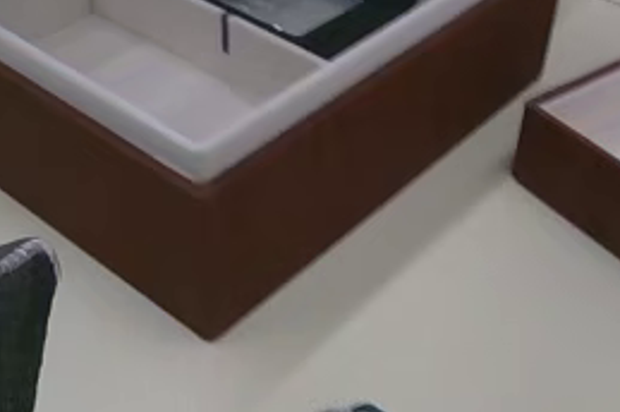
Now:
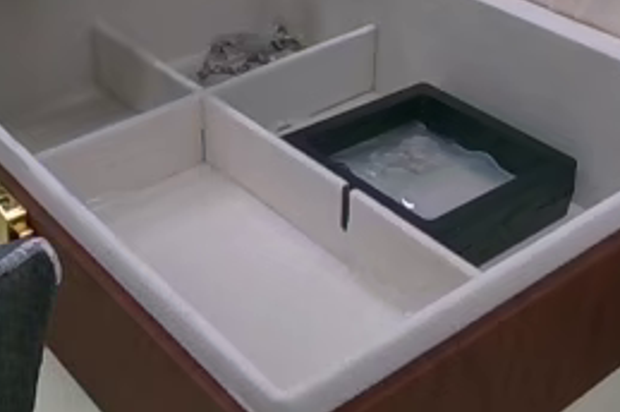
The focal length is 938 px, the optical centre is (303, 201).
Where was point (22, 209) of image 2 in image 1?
out of view
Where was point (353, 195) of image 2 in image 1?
[230, 20]
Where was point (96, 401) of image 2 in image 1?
[32, 206]
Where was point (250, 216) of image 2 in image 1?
[141, 52]
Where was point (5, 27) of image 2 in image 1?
out of view
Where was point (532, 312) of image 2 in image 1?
[385, 85]
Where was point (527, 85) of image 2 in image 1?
out of view
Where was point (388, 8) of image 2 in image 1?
out of view
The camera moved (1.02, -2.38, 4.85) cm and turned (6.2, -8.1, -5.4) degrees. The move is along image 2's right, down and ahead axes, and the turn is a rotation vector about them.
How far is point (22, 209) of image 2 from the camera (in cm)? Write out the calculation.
In image 1: out of view, so can't triangulate
Depth ≈ 22.2 cm
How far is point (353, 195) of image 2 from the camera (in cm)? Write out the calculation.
In image 1: (230, 20)
Lens distortion: small
With the camera's turn undone = (230, 20) rotated by (-6.2, 8.1, 5.4) degrees = (375, 124)
Disparity in y = 124 − 195 = -71 px
Pixels from centre = 124 − 201 = -77 px
Depth = (focal length × move down − pixels from centre × move ahead) / disparity = (938 × (-2.38) − (-77) × 4.85) / (-71) = (-2232.44 − (-373.45)) / (-71) = -1858.99 / (-71) = 26.2 cm
